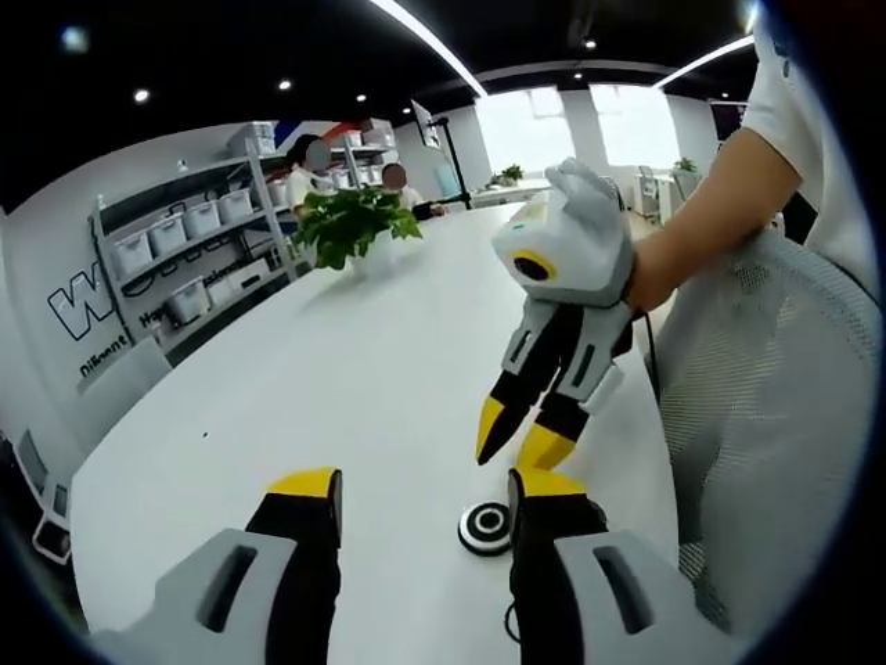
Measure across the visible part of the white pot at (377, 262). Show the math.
Physical size ≈ 13.5 cm
Opposite edges: (358, 275), (392, 245)
Apparent size = √((392 - 358)² + (275 - 245)²) = 45 px
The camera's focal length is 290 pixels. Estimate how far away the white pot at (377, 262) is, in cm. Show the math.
Distance from the camera = focal length · physical size / apparent size = 290 · 13.5 / 45 = 87.0 cm
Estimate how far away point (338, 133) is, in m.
3.28
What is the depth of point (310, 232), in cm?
71.1
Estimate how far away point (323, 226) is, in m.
0.71
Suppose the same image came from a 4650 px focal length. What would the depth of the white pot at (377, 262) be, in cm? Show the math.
Distance from the camera = focal length · physical size / apparent size = 4650 · 13.5 / 45 = 1395.0 cm
